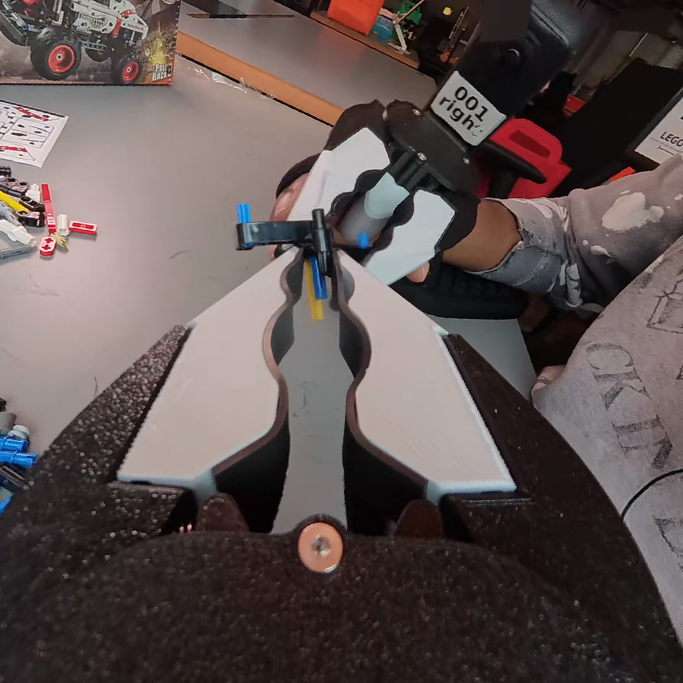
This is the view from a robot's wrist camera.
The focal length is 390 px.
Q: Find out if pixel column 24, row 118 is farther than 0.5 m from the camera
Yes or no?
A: No.
